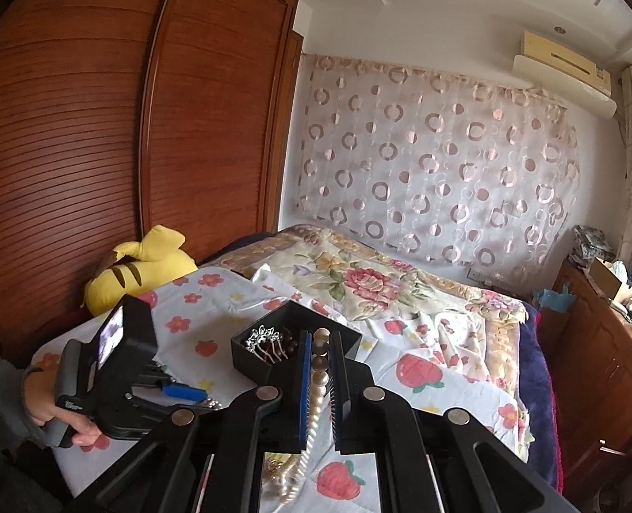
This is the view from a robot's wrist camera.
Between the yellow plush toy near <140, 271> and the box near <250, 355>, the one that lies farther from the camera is the yellow plush toy.
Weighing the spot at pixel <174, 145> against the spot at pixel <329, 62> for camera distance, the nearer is the spot at pixel <174, 145>.
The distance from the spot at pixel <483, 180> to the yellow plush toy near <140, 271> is two hundred seven centimetres.
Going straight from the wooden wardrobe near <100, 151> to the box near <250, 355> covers eighty-five centimetres.
